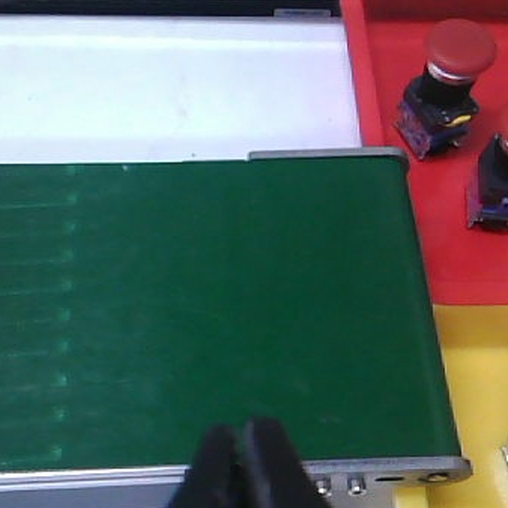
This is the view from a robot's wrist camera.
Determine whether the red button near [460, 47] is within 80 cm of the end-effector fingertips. yes
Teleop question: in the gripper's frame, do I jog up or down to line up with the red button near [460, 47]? up
